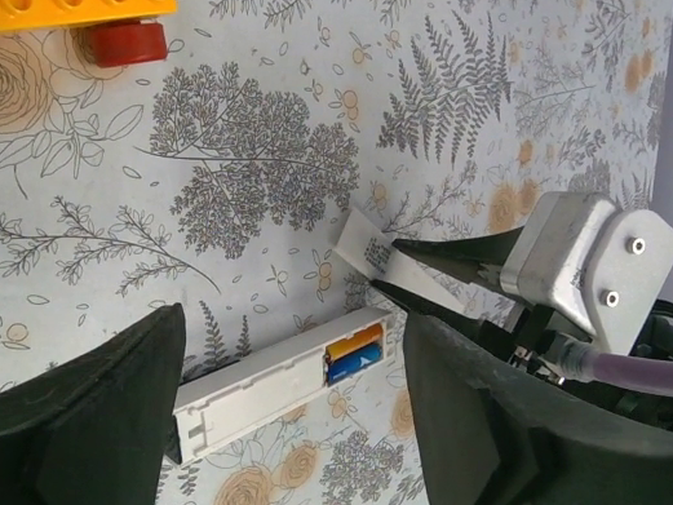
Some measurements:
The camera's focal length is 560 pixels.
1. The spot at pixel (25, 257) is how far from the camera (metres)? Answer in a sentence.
From the viewpoint of this photo, the spot at pixel (25, 257) is 0.202 metres away.
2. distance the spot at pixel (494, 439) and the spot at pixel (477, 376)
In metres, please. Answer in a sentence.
The vector from the spot at pixel (494, 439) to the spot at pixel (477, 376) has a length of 0.016 metres.
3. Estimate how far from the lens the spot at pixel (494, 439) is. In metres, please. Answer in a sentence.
The distance from the camera to the spot at pixel (494, 439) is 0.086 metres.
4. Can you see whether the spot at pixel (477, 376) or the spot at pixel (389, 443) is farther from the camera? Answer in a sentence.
Out of the spot at pixel (477, 376) and the spot at pixel (389, 443), the one further from the camera is the spot at pixel (389, 443).
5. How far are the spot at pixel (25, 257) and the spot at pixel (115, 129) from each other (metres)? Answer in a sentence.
The estimated distance from the spot at pixel (115, 129) to the spot at pixel (25, 257) is 0.061 metres.
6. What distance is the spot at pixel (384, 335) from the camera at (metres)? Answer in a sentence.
The spot at pixel (384, 335) lies at roughly 0.336 metres from the camera.
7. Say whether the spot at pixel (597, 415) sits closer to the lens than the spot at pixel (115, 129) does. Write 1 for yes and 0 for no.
1
